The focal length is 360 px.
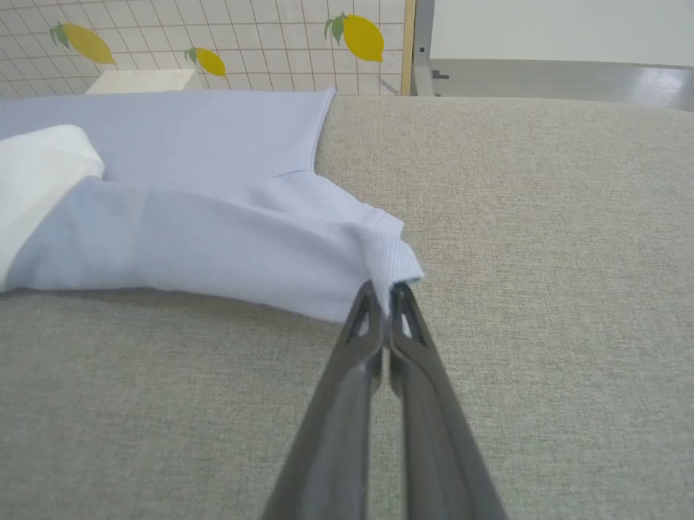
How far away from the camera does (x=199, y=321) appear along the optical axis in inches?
7.25

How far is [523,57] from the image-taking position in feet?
2.885

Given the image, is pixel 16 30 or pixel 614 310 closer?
pixel 614 310

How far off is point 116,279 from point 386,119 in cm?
22.1

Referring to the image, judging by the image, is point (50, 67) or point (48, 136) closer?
point (48, 136)

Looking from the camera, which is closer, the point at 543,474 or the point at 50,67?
the point at 543,474

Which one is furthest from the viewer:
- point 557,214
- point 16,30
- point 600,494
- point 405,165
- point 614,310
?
point 16,30

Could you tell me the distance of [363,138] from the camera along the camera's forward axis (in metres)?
0.273

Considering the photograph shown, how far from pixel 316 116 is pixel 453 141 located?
111mm

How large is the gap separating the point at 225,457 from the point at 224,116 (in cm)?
25.4

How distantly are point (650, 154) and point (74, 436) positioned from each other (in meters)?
0.394

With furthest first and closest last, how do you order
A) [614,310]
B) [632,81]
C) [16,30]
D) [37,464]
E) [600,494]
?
[632,81]
[16,30]
[614,310]
[37,464]
[600,494]

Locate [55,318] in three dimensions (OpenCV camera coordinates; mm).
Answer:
(-152, 30, 192)

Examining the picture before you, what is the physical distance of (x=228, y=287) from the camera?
175 millimetres

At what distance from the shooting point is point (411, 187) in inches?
9.18

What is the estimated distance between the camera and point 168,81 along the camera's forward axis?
2.575 ft

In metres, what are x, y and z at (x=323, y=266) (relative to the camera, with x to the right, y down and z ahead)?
(-0.010, 0.003, 0.157)

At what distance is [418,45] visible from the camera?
2.800 feet

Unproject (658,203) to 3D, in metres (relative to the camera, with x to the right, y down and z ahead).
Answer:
(0.208, -0.038, 0.219)

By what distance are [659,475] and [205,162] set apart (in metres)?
0.302

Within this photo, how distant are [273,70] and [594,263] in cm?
79.5

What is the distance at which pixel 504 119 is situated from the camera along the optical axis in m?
0.286

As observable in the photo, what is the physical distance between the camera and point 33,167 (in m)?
0.203
